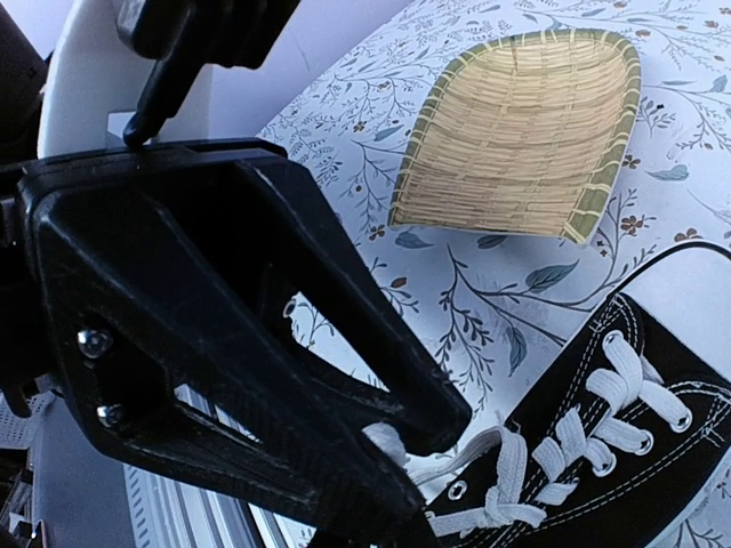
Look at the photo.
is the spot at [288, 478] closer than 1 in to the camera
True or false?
false
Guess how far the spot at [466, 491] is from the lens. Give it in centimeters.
12.8 cm
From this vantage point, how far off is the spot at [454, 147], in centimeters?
26.5 cm
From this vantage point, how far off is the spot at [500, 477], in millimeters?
116 mm
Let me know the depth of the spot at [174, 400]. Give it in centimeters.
8.3 cm
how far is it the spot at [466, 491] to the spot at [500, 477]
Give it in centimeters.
1.9 cm
